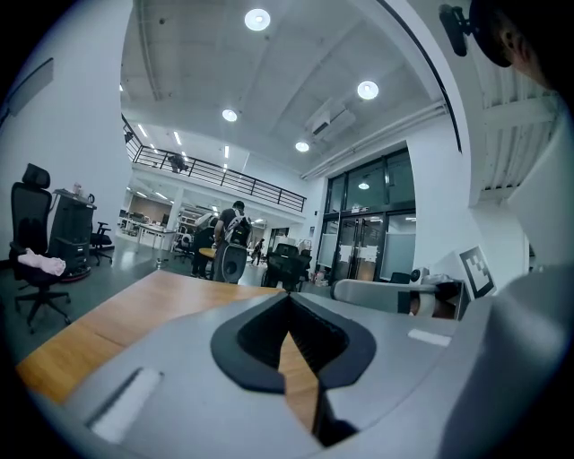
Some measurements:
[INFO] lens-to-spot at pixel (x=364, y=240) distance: 3.81 meters
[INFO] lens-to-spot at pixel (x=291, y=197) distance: 6.46 meters
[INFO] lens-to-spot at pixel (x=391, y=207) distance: 3.13 meters
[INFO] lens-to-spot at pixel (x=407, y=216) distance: 2.80 meters
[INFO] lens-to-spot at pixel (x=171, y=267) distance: 2.55 meters
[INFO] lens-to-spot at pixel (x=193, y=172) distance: 4.46 meters
